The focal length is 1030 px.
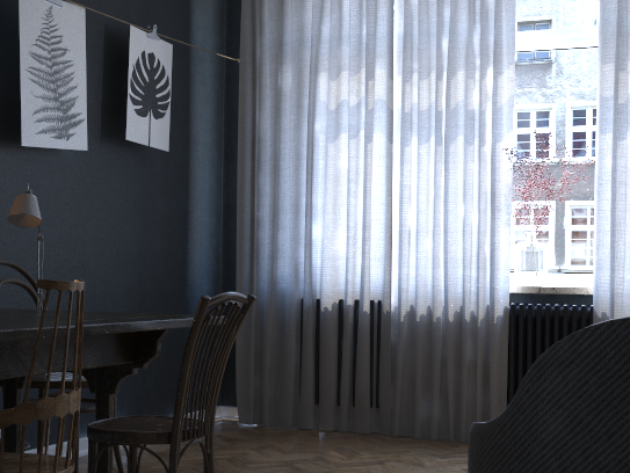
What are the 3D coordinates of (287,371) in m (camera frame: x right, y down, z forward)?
(-0.16, 0.77, 5.83)

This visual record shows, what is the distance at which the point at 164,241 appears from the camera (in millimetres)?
5632

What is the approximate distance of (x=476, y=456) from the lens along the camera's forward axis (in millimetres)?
2060

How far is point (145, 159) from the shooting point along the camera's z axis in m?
5.47

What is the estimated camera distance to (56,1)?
4.62 metres

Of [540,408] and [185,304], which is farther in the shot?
[185,304]

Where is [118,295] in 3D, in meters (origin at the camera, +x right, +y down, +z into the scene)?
(-0.99, 0.30, 5.23)

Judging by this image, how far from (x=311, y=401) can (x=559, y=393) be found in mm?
4004

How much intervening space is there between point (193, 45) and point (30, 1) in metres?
1.36

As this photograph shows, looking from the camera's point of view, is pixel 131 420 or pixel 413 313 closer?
pixel 131 420

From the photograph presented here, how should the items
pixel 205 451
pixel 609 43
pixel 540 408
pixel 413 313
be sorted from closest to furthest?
pixel 540 408, pixel 205 451, pixel 609 43, pixel 413 313

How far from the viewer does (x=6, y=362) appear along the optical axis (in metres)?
2.94

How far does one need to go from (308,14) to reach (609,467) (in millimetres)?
4476

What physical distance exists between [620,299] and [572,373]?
344 cm

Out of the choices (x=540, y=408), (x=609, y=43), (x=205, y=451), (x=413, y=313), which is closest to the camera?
(x=540, y=408)

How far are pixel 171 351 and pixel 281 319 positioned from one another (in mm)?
657

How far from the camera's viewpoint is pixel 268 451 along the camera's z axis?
505 centimetres

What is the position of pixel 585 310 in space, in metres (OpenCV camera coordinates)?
(1.39, 0.38, 5.23)

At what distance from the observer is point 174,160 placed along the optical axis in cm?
574

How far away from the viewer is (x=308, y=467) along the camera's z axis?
4628 millimetres

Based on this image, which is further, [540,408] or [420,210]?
[420,210]

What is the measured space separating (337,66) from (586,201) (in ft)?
5.15

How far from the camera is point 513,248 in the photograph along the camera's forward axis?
576 cm
